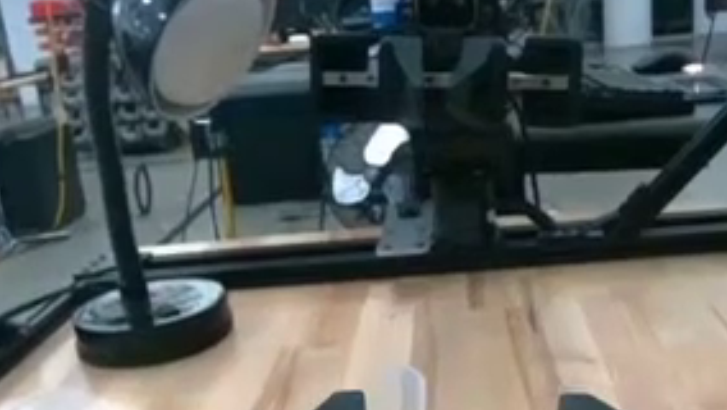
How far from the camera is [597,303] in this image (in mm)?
469

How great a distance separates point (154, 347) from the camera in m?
0.472

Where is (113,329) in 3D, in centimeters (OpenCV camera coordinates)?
(-14.2, 7.1, 47.3)

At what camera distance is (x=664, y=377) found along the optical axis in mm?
387

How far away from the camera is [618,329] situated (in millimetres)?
437

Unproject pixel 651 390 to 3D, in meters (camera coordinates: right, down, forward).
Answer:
(0.135, 0.087, 0.379)

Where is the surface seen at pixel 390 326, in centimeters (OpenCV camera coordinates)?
(1.6, 7.1, 47.4)

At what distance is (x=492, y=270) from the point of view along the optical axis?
547 millimetres

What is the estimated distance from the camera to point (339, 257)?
0.564 meters

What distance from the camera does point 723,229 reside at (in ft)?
1.758

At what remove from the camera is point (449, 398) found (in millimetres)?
393

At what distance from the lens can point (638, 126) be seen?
2.475 feet
